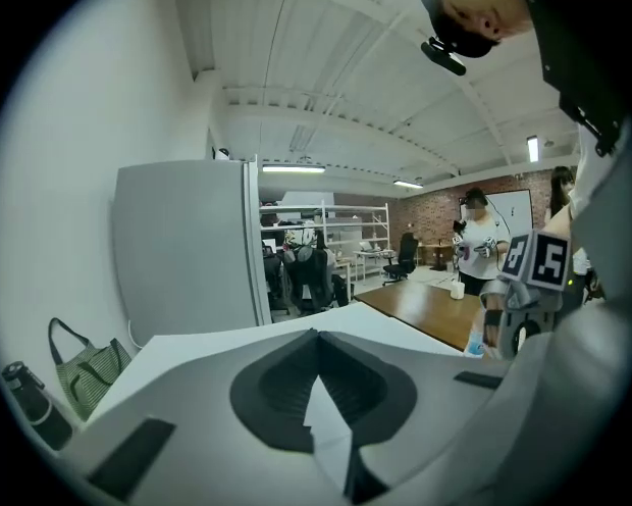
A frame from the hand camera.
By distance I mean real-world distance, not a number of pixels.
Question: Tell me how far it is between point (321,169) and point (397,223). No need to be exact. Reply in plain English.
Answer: The direct distance between point (321,169) and point (397,223) works out to 3.8 meters.

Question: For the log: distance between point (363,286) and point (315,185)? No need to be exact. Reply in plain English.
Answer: Point (315,185) lies at a distance from point (363,286) of about 3.0 meters.

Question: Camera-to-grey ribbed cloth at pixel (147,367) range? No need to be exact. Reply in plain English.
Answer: I can't tell, because I don't see any grey ribbed cloth.

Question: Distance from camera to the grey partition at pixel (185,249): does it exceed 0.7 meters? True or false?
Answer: false

